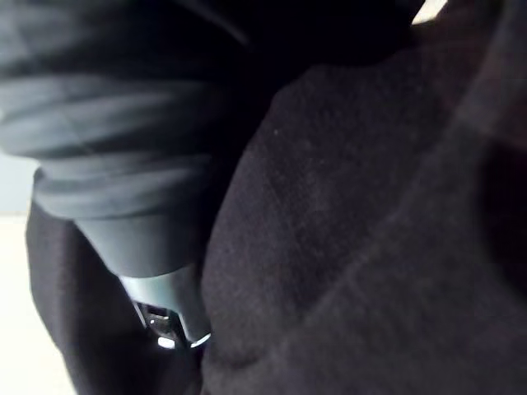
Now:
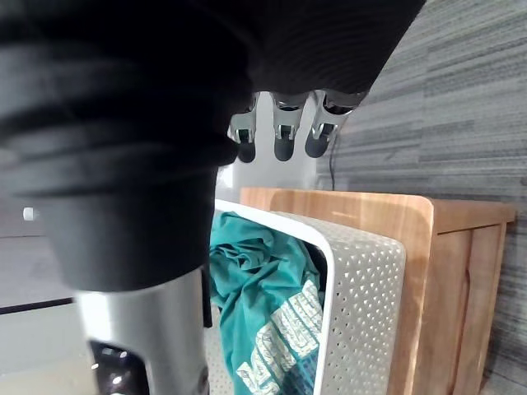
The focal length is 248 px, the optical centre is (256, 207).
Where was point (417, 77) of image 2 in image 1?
out of view
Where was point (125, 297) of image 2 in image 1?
moved
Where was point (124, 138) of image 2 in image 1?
on the gripper
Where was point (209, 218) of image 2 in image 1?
on the gripper
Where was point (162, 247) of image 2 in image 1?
on the gripper
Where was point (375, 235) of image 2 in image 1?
out of view
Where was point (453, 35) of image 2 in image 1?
out of view
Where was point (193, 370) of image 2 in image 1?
on the gripper
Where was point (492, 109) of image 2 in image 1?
out of view
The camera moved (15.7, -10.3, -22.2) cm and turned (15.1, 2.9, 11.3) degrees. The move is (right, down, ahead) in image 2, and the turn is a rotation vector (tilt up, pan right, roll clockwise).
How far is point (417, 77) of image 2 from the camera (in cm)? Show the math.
Match in image 1: out of view, so can't triangulate
Depth by eye: about 70.0 cm
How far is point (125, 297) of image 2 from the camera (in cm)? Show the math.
Match in image 1: it moved, so can't triangulate
Depth by eye: about 6.1 cm
